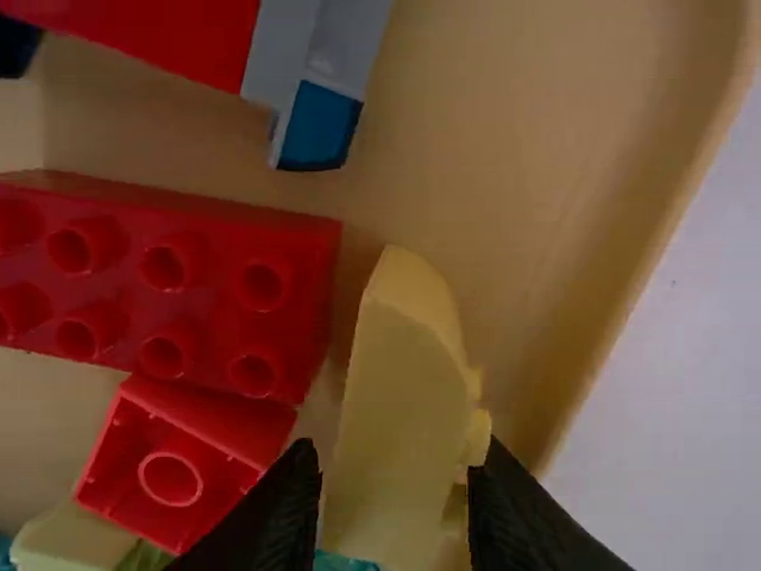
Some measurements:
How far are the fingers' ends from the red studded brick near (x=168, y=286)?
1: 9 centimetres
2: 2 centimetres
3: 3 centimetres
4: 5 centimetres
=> 4
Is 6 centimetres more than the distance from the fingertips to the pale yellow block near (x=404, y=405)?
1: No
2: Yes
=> 2
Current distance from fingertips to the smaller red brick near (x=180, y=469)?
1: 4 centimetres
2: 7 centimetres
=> 1
